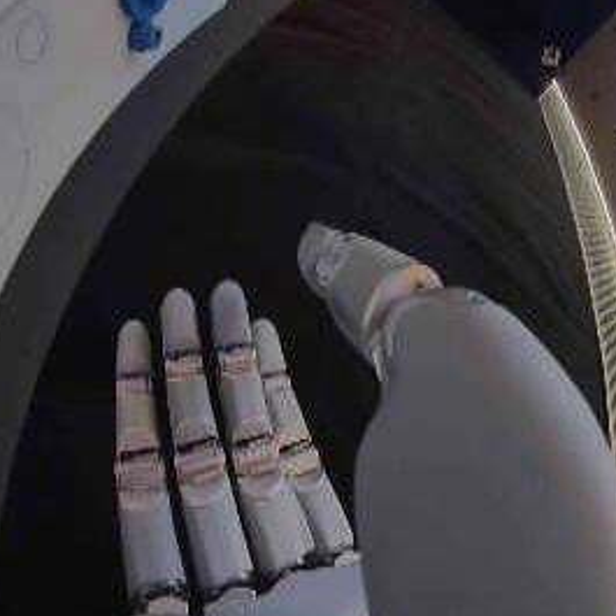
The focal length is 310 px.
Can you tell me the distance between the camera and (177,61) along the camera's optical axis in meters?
0.298

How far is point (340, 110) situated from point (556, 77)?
229.7 centimetres

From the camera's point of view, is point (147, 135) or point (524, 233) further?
point (524, 233)

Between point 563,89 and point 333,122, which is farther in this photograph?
point 563,89

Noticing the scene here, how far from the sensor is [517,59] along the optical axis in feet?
5.956

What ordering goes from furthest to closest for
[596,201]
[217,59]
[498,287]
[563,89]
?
[563,89] → [596,201] → [498,287] → [217,59]

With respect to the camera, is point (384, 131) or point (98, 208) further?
point (384, 131)

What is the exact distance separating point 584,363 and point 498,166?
702 millimetres

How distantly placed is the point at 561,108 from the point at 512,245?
5.543 ft

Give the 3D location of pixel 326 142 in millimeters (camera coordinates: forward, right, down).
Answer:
(748, 37, -325)

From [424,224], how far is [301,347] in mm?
440

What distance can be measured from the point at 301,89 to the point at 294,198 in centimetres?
33.9

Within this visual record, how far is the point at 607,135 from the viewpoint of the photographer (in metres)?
1.234

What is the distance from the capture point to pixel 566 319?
2.923 ft

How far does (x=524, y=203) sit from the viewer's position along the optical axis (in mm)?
1047

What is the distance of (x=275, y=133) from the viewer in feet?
2.324

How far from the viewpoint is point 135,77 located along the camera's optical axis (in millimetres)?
237

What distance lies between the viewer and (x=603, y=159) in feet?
4.075

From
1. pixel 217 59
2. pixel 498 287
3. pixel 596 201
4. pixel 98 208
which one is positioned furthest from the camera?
pixel 596 201

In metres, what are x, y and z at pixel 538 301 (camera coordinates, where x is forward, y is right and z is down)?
(0.850, 0.739, -0.047)

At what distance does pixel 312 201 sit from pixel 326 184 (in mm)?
57

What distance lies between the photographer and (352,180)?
72.6 cm

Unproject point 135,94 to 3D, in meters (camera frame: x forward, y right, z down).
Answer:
(0.250, -0.159, -0.159)
